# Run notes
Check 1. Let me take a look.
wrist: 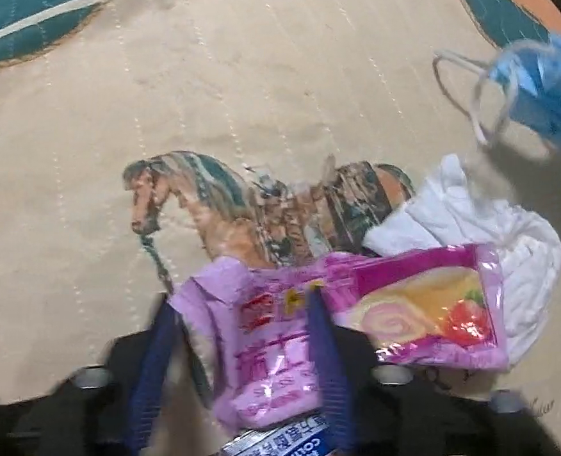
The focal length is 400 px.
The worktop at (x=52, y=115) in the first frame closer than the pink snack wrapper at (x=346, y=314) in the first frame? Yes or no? no
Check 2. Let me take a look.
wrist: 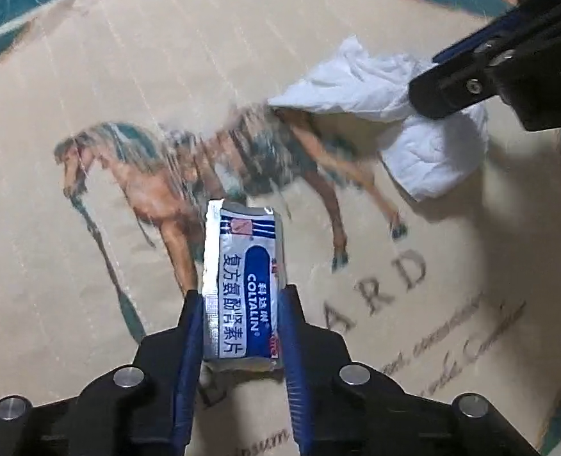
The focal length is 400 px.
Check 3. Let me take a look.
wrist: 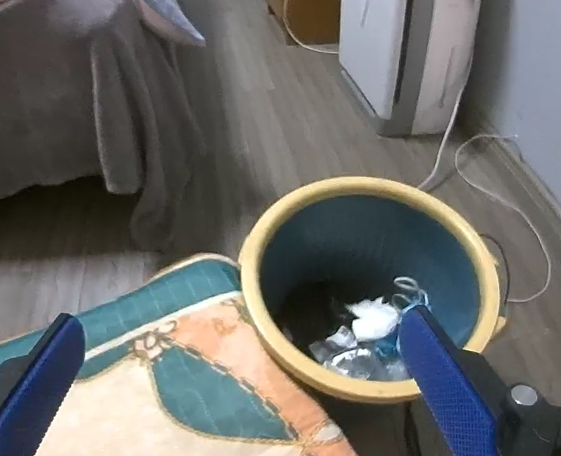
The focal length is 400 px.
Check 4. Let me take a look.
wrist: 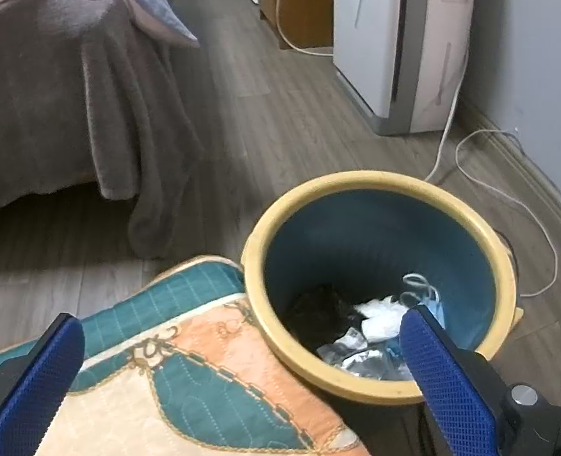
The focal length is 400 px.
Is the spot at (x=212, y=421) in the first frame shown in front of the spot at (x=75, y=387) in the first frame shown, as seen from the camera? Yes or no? no
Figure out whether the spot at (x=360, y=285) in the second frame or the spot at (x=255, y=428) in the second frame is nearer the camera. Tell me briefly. Closer: the spot at (x=255, y=428) in the second frame
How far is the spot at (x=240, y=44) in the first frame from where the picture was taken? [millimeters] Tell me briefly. Depth: 166 millimeters.
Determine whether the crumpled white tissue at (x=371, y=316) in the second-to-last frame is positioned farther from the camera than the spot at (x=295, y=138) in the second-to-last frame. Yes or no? no
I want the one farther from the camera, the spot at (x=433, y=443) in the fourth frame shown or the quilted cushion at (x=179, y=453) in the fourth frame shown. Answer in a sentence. That's the spot at (x=433, y=443) in the fourth frame shown.
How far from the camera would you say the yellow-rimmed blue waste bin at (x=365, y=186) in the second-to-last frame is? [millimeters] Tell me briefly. 450 millimeters from the camera.
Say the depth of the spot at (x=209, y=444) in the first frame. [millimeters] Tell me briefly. Looks like 122 millimeters.
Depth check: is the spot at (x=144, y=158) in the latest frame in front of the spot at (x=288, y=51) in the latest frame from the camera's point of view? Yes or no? yes
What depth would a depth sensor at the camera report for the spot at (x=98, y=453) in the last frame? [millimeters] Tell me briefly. Looks like 252 millimeters.
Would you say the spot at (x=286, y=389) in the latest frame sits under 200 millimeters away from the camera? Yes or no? no
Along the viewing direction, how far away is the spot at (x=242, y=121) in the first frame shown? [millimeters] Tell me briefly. Depth: 158 millimeters.
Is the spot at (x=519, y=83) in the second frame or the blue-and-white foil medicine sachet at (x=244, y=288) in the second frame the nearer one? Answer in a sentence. I'd say the spot at (x=519, y=83) in the second frame.
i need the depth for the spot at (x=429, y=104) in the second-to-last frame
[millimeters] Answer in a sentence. The depth is 923 millimeters.
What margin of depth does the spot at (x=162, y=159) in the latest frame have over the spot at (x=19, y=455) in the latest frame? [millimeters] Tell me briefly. Approximately 623 millimeters.
